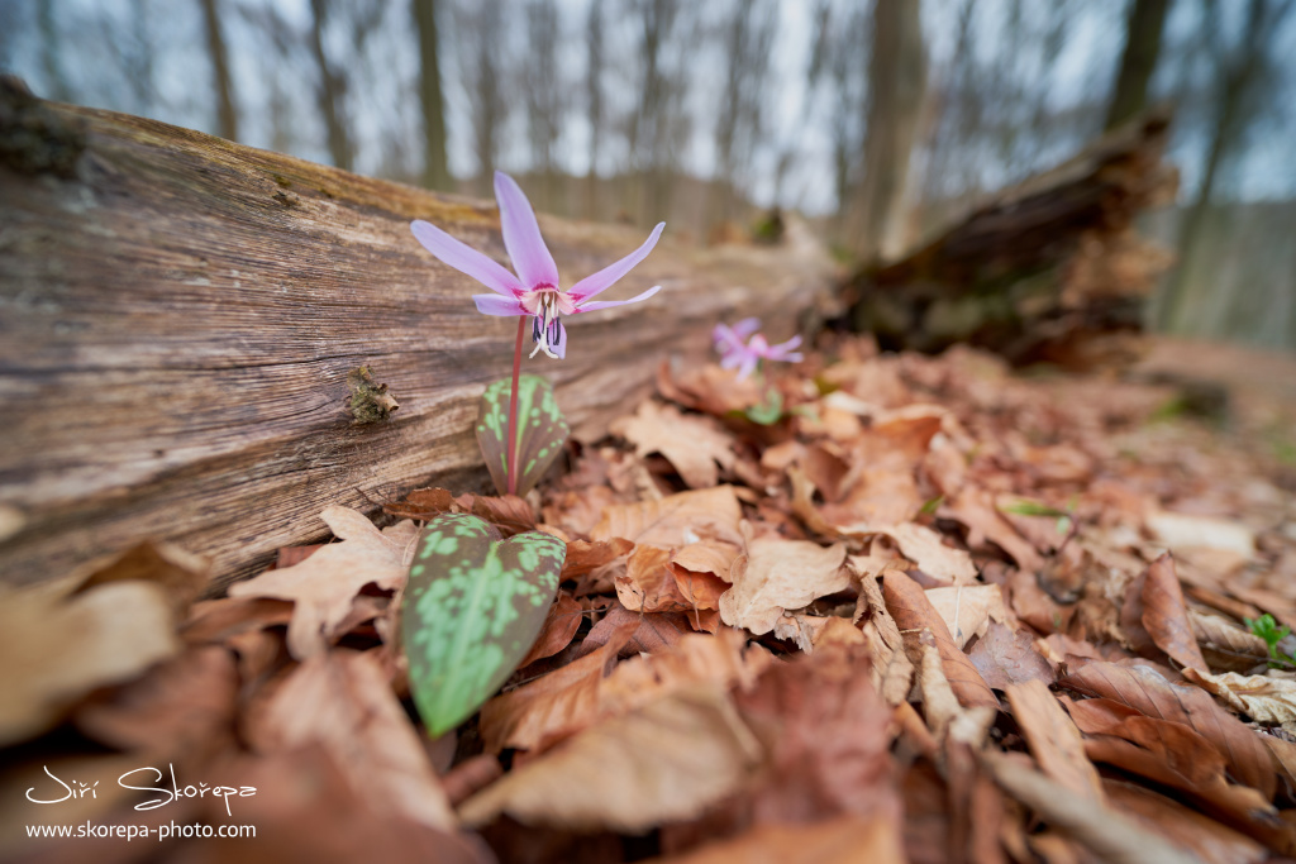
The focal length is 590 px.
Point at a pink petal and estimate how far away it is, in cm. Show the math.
Location: (524, 234)
Opposite edges: (498, 171), (542, 283)
Apparent span = sqrt((542 - 498)^2 + (283 - 171)^2) = 120 px
True span: about 3.3 cm
Depth = focal length * true span / apparent span = 590 * 3.3 / 120 = 16.2 cm
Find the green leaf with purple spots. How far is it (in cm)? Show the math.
Location: (473, 611)
Opposite edges: (429, 731), (499, 534)
Apparent span = sqrt((499 - 429)^2 + (731 - 534)^2) = 209 px
True span: about 5.1 cm
Depth = focal length * true span / apparent span = 590 * 5.1 / 209 = 14.4 cm
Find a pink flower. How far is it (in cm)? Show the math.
Location: (529, 272)
Opposite edges: (410, 223), (646, 299)
Apparent span = sqrt((646 - 410)^2 + (299 - 223)^2) = 248 px
True span: about 7.2 cm
Depth = focal length * true span / apparent span = 590 * 7.2 / 248 = 17.1 cm
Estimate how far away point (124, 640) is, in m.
0.111
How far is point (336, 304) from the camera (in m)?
0.196
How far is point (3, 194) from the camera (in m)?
0.137
